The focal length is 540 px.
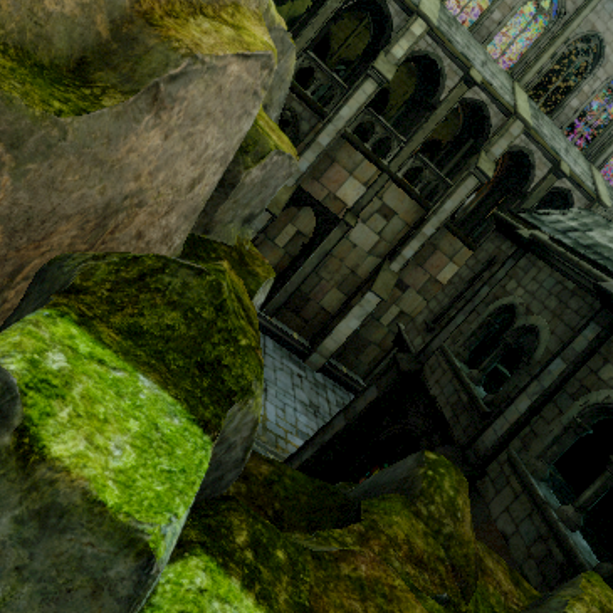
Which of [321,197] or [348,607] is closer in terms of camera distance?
[348,607]

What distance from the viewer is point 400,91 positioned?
38.5m

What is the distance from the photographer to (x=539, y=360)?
1017 cm

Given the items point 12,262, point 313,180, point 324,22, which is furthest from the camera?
point 313,180

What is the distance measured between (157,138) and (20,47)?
95cm

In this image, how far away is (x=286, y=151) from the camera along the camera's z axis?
586 centimetres

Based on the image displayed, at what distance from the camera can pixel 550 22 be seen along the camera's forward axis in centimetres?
2268

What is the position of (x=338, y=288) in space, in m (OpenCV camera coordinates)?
(1.51, -0.93, 24.04)

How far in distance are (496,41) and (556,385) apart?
3669cm

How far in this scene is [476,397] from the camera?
35.6ft

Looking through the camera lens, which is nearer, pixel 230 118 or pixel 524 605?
pixel 230 118

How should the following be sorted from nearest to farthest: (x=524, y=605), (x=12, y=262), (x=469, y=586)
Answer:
(x=12, y=262) < (x=469, y=586) < (x=524, y=605)

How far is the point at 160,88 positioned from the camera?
11.5 ft

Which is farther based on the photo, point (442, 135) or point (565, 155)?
point (442, 135)

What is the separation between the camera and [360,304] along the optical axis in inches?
918

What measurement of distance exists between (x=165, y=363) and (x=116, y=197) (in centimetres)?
171

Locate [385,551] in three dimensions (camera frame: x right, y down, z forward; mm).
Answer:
(680, 1969, 4711)

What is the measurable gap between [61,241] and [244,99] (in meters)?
1.82

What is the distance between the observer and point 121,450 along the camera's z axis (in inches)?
81.1

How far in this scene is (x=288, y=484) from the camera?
21.3 feet

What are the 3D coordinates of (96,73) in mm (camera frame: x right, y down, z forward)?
(-1324, -1498, 3414)

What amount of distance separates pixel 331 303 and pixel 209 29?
2056 centimetres

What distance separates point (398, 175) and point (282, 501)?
1786 cm
